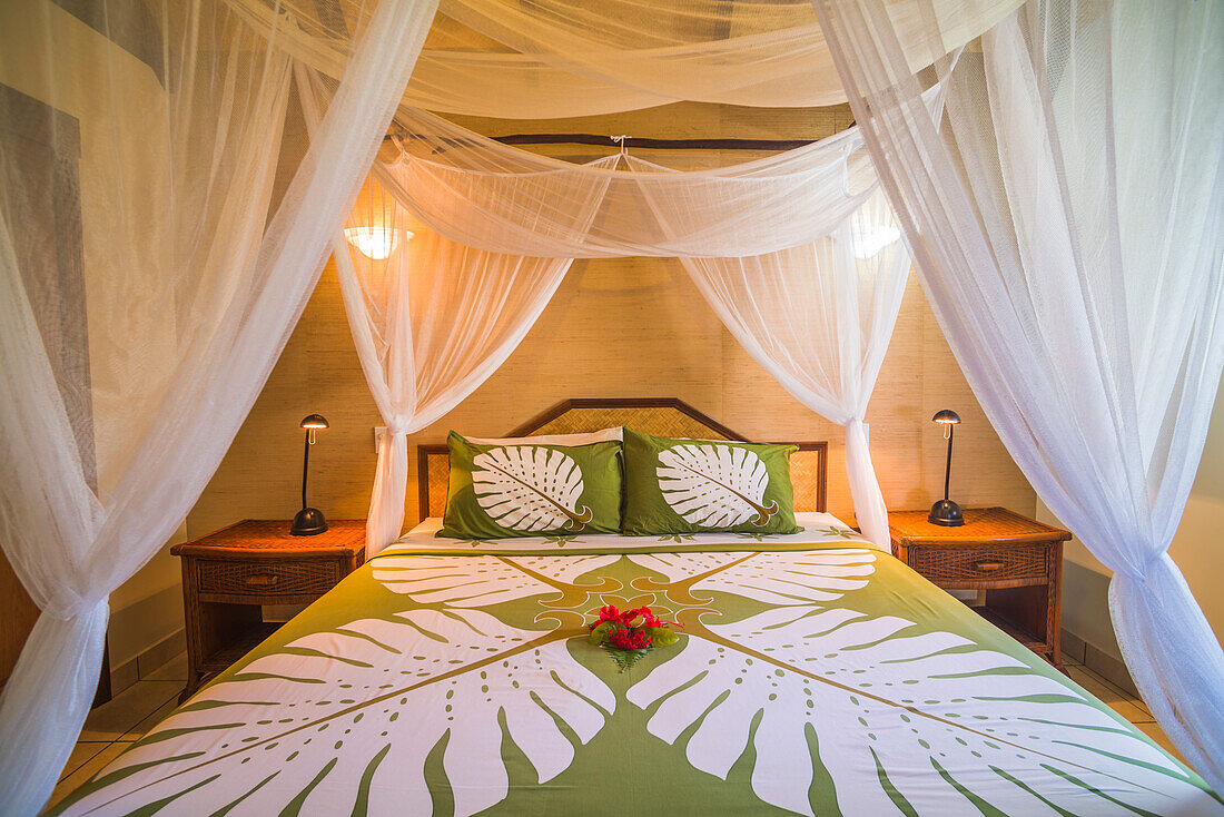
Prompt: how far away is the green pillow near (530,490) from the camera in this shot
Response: 293.2 cm

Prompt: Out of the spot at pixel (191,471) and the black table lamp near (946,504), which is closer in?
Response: the spot at pixel (191,471)

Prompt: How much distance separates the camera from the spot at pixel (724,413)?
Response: 335.2 cm

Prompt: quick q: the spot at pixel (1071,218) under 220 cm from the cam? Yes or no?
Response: yes

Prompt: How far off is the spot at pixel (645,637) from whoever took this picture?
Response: 204.4 cm

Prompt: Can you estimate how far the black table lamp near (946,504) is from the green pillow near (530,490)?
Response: 158.7 cm

